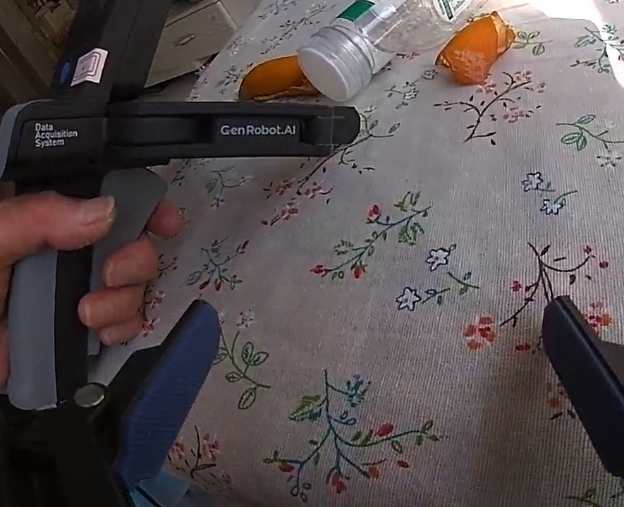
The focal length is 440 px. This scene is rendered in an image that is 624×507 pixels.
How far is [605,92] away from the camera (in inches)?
5.70

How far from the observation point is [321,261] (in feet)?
0.58

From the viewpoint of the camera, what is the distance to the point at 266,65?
0.911 feet

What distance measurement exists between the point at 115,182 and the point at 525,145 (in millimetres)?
171

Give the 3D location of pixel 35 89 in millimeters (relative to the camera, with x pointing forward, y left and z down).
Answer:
(3413, 2797, -1443)

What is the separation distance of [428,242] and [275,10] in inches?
14.38

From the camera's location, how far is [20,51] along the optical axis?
117.44 inches

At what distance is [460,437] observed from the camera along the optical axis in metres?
0.11

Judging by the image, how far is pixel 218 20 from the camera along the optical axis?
133.4 cm

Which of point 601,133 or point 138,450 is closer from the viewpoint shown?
point 138,450

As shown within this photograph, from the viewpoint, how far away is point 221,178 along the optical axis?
9.95 inches

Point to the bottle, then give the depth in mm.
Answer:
(402, 12), 201 mm

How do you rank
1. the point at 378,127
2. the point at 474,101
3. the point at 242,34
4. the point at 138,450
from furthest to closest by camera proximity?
the point at 242,34
the point at 378,127
the point at 474,101
the point at 138,450

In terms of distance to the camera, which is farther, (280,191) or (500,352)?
(280,191)

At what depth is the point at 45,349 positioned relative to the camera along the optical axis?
6.36 inches

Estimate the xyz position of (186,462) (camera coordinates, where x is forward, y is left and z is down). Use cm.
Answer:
(15.5, 5.2, 8.5)

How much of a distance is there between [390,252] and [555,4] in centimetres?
18.6

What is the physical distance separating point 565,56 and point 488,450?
18.1 centimetres
